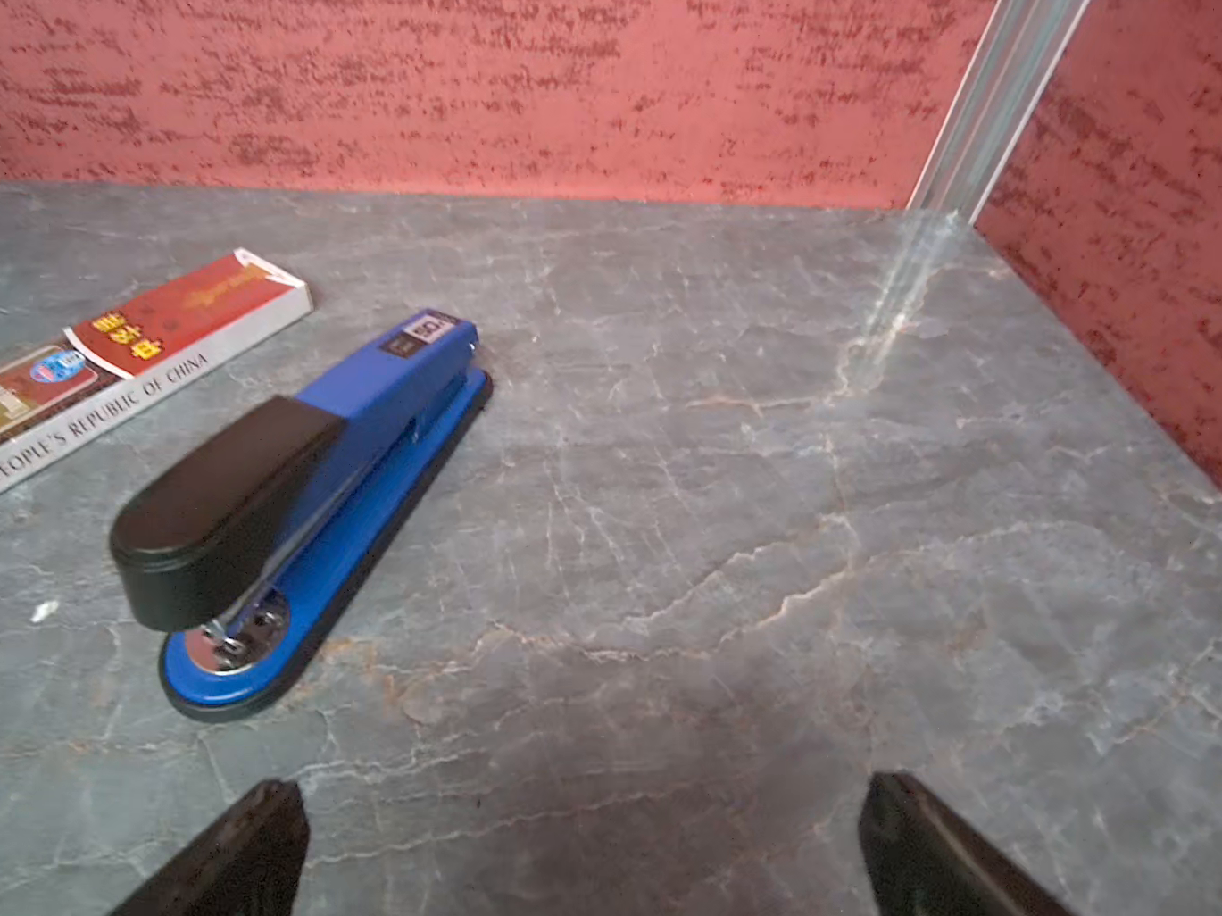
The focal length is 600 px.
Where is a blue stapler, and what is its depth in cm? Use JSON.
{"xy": [250, 543], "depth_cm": 15.4}
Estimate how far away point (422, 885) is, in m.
0.150
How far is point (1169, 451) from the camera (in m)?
0.271
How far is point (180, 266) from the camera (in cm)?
31.7
